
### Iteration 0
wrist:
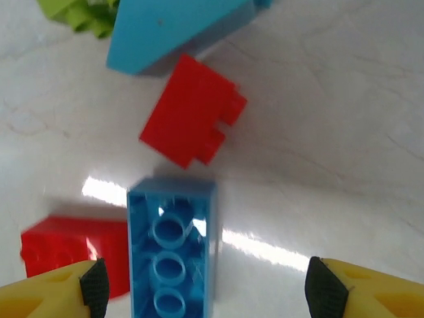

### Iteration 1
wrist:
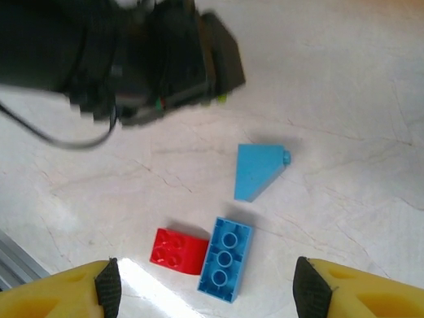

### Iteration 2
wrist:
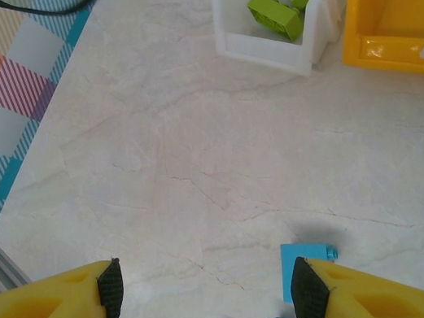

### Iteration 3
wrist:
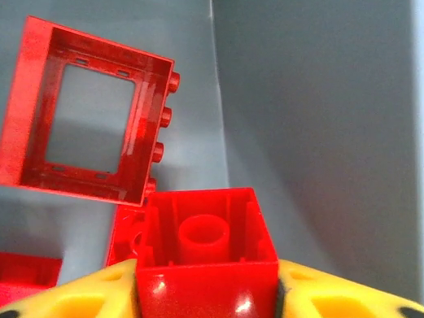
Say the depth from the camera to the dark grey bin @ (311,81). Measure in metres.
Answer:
0.108 m
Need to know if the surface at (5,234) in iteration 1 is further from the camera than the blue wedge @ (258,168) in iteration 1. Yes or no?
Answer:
yes
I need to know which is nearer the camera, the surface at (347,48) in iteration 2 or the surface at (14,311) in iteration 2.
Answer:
the surface at (14,311) in iteration 2
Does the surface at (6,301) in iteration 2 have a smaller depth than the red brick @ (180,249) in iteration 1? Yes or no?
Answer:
yes
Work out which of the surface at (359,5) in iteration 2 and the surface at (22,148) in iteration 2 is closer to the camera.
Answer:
the surface at (359,5) in iteration 2
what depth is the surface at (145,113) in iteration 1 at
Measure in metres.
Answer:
0.204 m
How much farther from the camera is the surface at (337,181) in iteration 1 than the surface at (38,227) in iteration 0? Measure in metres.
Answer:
0.136 m
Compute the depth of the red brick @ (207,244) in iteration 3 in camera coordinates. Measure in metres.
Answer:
0.082 m
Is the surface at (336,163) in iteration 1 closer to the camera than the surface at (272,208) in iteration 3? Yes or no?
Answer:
no
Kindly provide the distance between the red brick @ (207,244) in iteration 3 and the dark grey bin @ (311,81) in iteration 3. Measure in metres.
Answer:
0.065 m
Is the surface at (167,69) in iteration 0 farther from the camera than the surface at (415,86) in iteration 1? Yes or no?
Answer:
no
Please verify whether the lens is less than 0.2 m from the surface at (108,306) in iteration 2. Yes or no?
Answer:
yes
